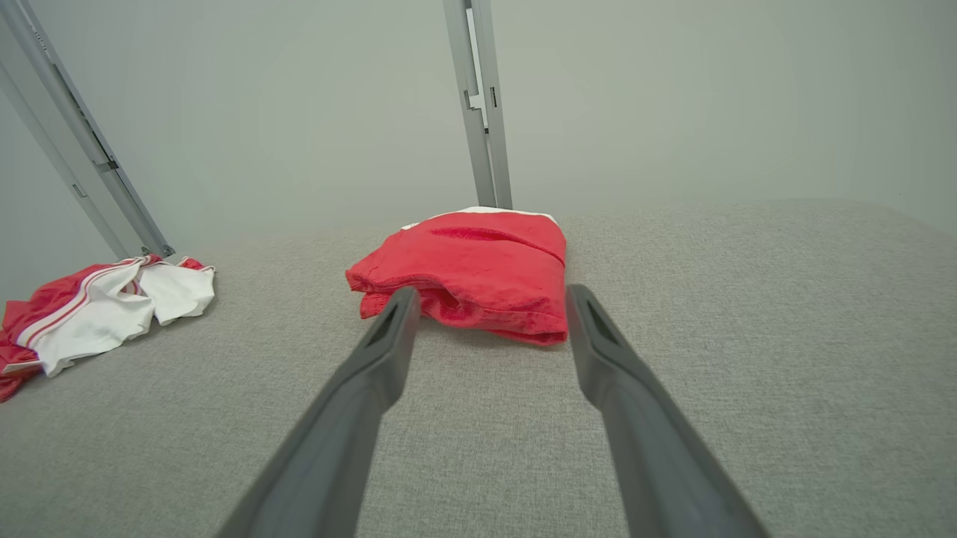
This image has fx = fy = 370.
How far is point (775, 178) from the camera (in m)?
0.667
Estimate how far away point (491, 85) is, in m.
0.688
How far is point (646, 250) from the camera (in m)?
0.358
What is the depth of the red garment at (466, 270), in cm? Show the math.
True size ≈ 16.2 cm
Opposite edges: (363, 259), (564, 282)
Size in the image = sqrt((564 - 363)^2 + (282 - 259)^2) = 202 px
Depth = focal length * true size / size in the image = 370 * 16.2 / 202 = 29.7 cm
